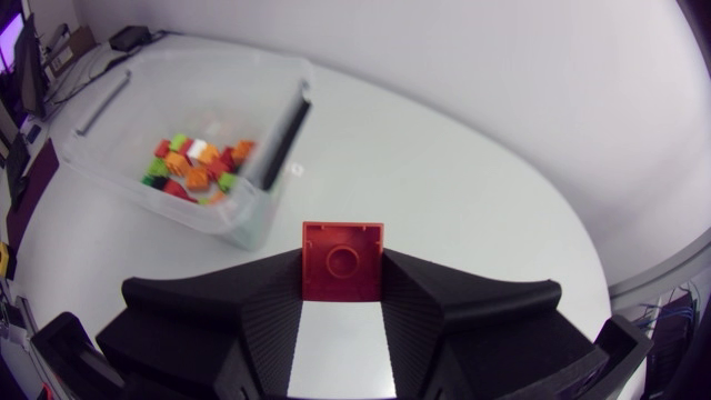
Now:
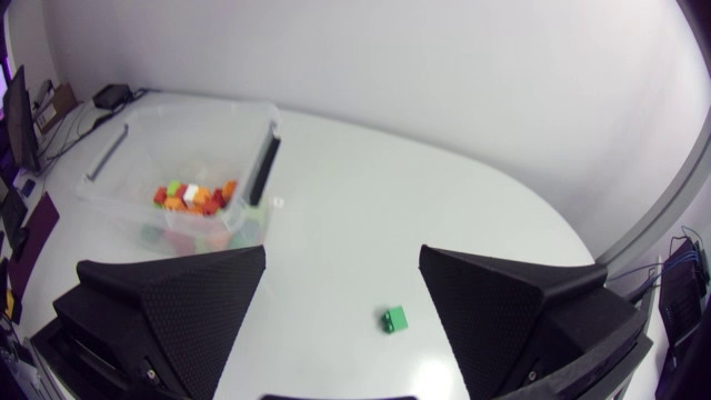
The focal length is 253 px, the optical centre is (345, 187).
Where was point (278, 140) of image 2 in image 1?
[307, 104]
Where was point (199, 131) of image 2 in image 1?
[212, 81]
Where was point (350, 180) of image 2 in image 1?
[382, 156]
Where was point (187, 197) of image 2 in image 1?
[192, 154]
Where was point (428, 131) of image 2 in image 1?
[472, 115]
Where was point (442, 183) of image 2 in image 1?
[480, 177]
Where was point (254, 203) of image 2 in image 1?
[267, 187]
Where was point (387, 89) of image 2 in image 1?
[436, 61]
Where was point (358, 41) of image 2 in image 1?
[412, 2]
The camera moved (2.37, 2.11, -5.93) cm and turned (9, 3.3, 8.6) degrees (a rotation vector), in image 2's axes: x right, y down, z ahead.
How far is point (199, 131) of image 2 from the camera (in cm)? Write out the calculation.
Match in image 1: (212, 81)
Lens distortion: too large to triangulate
Estimated depth ≈ 33.1 cm
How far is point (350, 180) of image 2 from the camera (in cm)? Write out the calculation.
Match in image 1: (382, 156)
Lens distortion: small
Without the rotation = (382, 156) rotated by (-9, -3.3, -8.6) degrees = (365, 192)
Shift in x = 365 - 350 = 15 px
Pixels from centre = 365 - 345 = 20 px
Depth = (focal length × move right - pixels from centre × move ahead) / shift = (253 × 2.37 - 20 × (-5.93)) / 15 = (599.61 - (-118.6)) / 15 = 718.21 / 15 = 47.9 cm
